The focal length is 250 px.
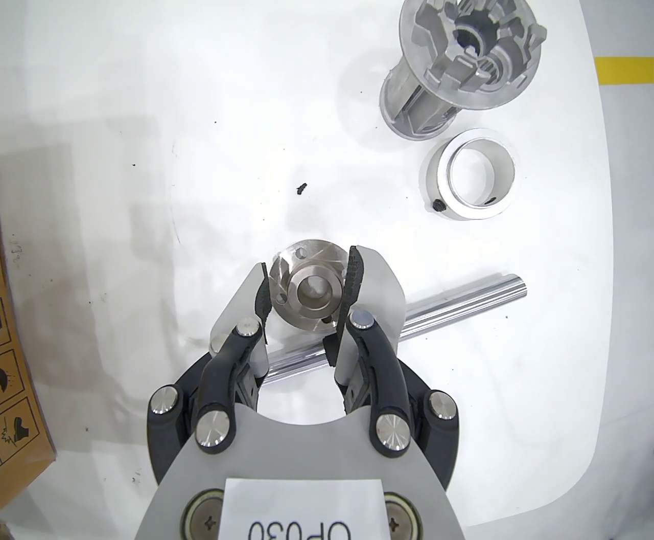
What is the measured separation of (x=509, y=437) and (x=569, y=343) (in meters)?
0.082

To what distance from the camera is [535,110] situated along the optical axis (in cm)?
14.1

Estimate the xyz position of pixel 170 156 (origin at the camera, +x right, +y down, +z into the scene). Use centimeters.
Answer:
(-8.8, -6.2, 14.5)

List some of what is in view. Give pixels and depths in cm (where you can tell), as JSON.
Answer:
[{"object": "polished steel rod", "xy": [459, 302], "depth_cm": 14.8}, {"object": "aluminium collar ring", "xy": [471, 174]}, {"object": "cast grey housing", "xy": [455, 77], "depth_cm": 8.5}, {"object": "flanged metal hub", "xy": [305, 286], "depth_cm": 14.5}]

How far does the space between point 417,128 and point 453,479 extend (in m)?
0.246

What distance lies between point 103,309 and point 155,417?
134mm

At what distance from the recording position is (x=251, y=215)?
0.149 m

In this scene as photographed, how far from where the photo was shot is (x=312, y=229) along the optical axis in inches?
5.89

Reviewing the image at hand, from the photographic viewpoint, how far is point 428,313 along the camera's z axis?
0.487ft

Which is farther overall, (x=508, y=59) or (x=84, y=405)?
(x=84, y=405)

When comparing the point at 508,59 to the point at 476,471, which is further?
the point at 476,471

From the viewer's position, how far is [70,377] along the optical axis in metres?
0.160

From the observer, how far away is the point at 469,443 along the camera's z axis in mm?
166

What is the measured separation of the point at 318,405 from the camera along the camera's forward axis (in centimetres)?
16.2

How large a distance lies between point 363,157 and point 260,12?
0.104 metres

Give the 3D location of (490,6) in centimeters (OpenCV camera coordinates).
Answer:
(6.6, -9.6, 8.2)

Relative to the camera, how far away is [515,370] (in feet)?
0.527
